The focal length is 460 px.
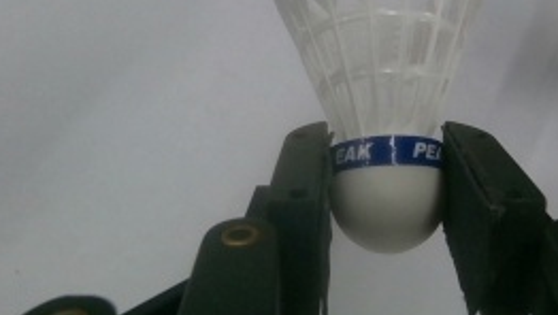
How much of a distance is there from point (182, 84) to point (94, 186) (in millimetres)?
70

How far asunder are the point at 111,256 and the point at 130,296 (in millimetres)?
21

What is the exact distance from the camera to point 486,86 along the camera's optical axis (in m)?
0.327

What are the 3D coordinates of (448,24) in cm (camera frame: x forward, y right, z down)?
(8.9, 3.4, -2.7)

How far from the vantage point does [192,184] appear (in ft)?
0.822

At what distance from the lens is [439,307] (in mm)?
269

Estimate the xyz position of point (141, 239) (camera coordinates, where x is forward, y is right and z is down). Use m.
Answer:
(0.237, -0.065, 0.039)

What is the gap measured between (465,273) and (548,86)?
0.329m

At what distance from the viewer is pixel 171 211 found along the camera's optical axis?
24.4 cm

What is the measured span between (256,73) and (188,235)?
0.332 feet

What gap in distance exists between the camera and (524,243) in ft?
0.229

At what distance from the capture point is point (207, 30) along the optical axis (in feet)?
0.909

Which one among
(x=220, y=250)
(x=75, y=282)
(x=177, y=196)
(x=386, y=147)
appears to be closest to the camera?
(x=220, y=250)

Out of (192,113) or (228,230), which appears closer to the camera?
(228,230)

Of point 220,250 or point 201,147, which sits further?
point 201,147

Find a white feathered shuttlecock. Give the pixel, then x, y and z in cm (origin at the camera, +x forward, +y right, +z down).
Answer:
[380,79], at (9.0, 2.0, -1.6)

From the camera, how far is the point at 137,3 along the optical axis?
0.270m

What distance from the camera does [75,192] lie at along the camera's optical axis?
23.4cm
